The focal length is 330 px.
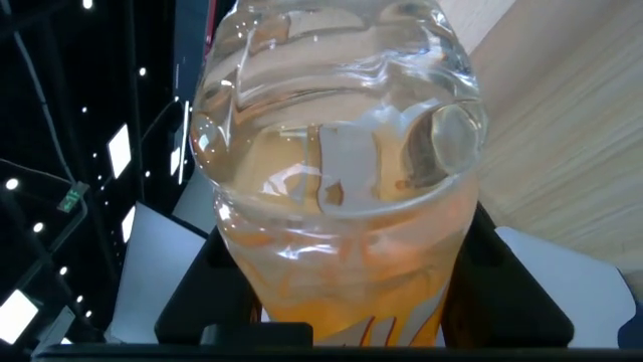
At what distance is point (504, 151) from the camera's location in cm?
30.2

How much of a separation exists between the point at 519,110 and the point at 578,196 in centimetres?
11.3

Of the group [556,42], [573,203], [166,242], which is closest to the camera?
[573,203]

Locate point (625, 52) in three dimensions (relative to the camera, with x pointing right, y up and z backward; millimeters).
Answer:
(202, 85, -220)

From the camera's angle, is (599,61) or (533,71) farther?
(533,71)

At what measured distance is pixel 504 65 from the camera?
349 millimetres

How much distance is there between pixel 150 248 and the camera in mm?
692

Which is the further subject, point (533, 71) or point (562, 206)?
point (533, 71)

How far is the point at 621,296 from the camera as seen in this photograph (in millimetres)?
137

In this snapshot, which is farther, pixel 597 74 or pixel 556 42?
pixel 556 42

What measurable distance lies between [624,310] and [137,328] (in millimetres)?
942

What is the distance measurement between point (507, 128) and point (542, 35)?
9.1 cm

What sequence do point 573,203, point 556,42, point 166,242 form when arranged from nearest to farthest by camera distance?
point 573,203 < point 556,42 < point 166,242

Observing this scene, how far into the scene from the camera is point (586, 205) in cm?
20.9

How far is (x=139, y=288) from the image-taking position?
2.473 ft

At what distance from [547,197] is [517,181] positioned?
0.036m

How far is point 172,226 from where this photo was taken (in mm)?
652

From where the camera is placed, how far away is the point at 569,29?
0.276 meters

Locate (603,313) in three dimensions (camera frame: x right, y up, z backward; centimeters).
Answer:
(11.3, -5.3, -13.2)

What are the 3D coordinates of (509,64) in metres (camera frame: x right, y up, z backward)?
(0.195, 0.119, -0.340)

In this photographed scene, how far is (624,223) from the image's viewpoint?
0.601 feet

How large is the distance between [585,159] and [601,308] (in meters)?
0.127

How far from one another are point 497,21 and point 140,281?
0.814 meters
